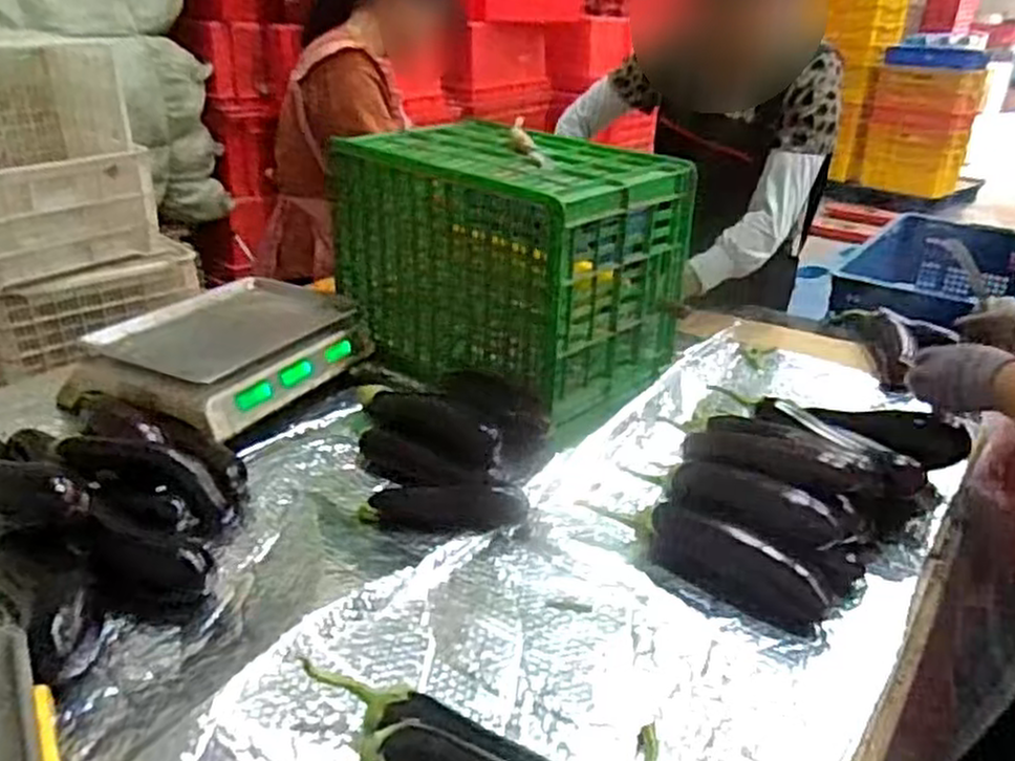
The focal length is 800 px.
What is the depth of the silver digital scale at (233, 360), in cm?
117.3
